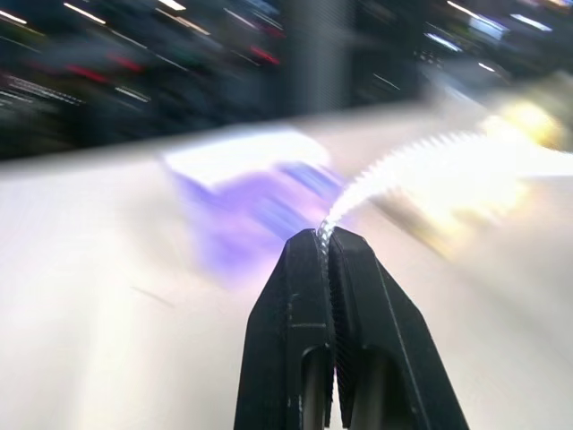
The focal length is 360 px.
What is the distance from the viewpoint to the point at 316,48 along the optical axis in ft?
2.609

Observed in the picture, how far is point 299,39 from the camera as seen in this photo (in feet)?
2.683

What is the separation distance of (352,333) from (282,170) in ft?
0.772

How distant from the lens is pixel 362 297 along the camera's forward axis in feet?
0.216

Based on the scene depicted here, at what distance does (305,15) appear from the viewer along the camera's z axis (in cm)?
78.7

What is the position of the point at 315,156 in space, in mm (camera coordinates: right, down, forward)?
(25, -51, 302)

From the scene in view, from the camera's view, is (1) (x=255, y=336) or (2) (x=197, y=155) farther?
(2) (x=197, y=155)

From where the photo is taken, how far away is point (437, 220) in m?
0.310

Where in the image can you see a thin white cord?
(384, 175)

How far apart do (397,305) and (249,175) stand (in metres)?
0.224

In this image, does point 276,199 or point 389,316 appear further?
point 276,199

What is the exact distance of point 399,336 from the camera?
0.060 metres

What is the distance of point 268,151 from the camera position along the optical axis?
29.8 centimetres

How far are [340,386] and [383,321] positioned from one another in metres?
0.016

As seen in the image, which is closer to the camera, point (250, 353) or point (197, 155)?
point (250, 353)

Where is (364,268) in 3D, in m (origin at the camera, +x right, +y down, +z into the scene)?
(0.016, 0.011, 0.073)

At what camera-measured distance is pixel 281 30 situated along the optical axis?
2.806ft

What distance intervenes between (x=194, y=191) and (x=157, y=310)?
9.1 centimetres
